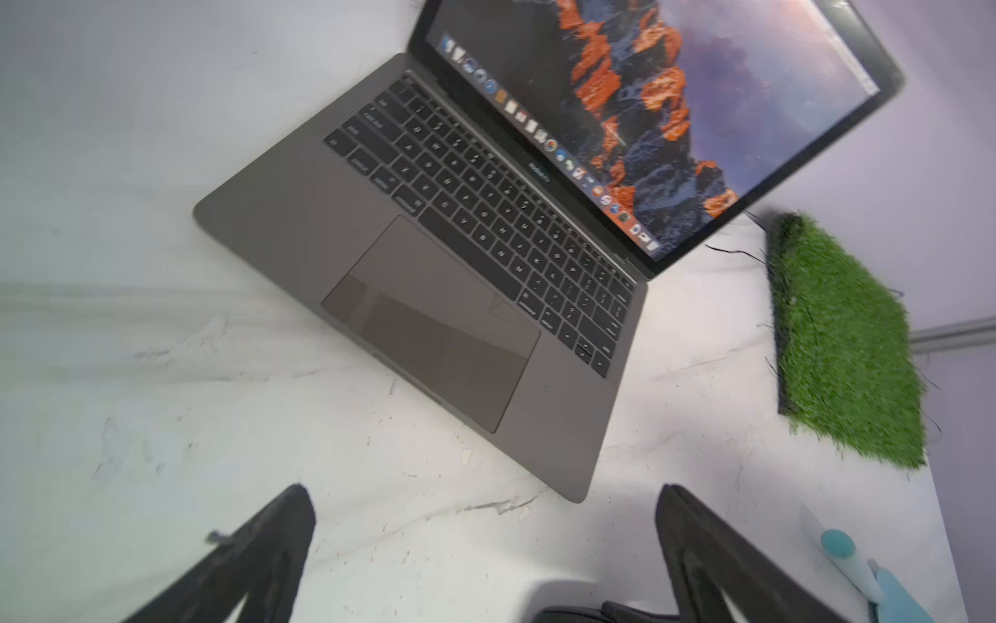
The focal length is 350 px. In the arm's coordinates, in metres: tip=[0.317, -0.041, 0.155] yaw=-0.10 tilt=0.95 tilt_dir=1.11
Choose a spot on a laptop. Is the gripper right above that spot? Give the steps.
Laptop: at (472, 213)
Where the gripper would land: (387, 483)
Error right in the image: about 0.043 m
Error up in the image: about 0.185 m
Image right, in the arm's axes = (cos(yaw), sin(yaw)) = (cos(-0.10), sin(-0.10)) = (0.995, -0.100)
Image up, in the arm's axes = (-sin(yaw), cos(yaw)) = (0.100, 0.995)
Move = error right * image right + error up * image up = 0.043 * (0.995, -0.100) + 0.185 * (0.100, 0.995) = (0.061, 0.180) m
Goal = tip + move = (0.317, -0.041) + (0.061, 0.180) = (0.378, 0.139) m
Distance to move = sqrt(0.061^2 + 0.180^2) = 0.190 m
Lined up (within 0.02 m)? 0.190 >= 0.02, so no
